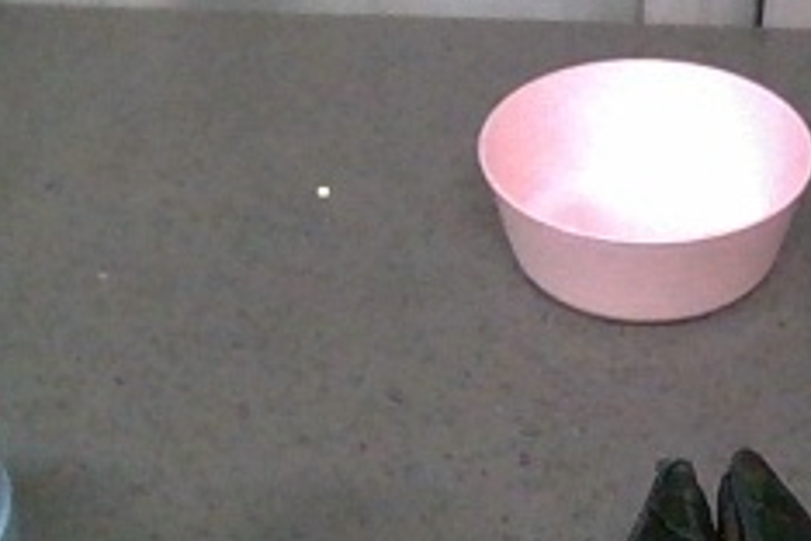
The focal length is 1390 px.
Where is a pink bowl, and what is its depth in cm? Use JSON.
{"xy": [646, 182], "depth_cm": 54.2}
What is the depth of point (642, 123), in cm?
54.4
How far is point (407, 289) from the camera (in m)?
0.493
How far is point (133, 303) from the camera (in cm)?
48.6
